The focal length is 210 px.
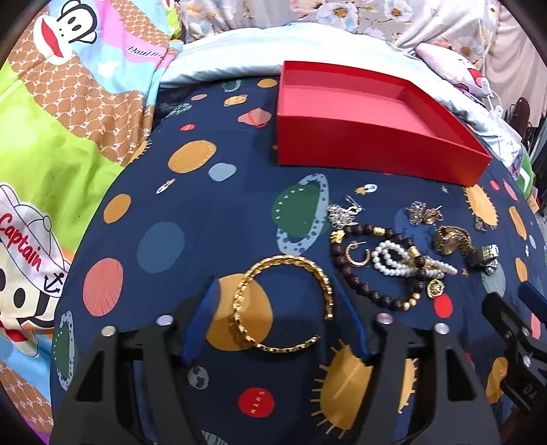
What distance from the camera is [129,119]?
0.26 m

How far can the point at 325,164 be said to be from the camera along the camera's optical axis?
0.571 ft

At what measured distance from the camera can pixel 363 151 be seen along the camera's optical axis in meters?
0.16

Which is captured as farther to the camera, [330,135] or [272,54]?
[272,54]

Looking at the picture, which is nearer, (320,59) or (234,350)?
(234,350)

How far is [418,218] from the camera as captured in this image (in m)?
0.14

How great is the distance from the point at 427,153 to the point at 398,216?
0.07 meters

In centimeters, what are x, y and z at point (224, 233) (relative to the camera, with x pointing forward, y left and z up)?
(14.4, 3.4, -0.8)

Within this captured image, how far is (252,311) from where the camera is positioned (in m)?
0.11

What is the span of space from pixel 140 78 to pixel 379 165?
1.473ft

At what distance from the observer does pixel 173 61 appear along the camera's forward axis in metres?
0.38

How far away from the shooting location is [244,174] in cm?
17.7

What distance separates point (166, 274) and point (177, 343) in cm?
7.3

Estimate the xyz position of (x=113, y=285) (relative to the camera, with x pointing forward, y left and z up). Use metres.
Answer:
(0.117, 0.118, -0.047)

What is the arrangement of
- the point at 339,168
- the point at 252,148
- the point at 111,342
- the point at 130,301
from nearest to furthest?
the point at 111,342
the point at 130,301
the point at 339,168
the point at 252,148

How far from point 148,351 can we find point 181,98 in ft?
1.59

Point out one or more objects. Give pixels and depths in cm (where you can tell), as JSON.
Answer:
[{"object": "gold twisted bangle", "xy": [284, 301]}, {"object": "shallow red cardboard box", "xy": [359, 113], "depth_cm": 24.9}]

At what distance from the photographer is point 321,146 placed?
0.520 ft
